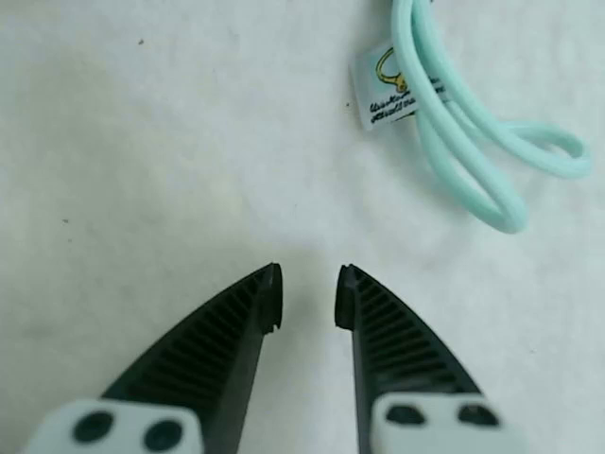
Query: The spot at pixel column 457, row 172 to the spot at pixel column 566, row 282, how far?
Options: 3.6cm | 1.7cm | 7.5cm
Result: 7.5cm
Query: What's the camera's distance to the spot at pixel column 449, row 183?
Options: 38.5cm | 25.9cm | 17.4cm
Result: 17.4cm
Query: How far does the camera sit from the spot at pixel column 566, row 282?
Options: 11.5cm | 19.3cm
Result: 19.3cm
Query: What's nearer the camera in this picture, the spot at pixel column 584, row 294 or the spot at pixel column 69, row 173?
Options: the spot at pixel column 584, row 294 | the spot at pixel column 69, row 173
Result: the spot at pixel column 69, row 173
Query: Quick one: depth of the spot at pixel column 447, row 129?
Options: 8.5cm | 15.6cm
Result: 15.6cm
Query: depth from camera for the spot at pixel column 352, row 205
Options: 33.3cm | 63.1cm | 17.6cm | 9.3cm
Result: 17.6cm
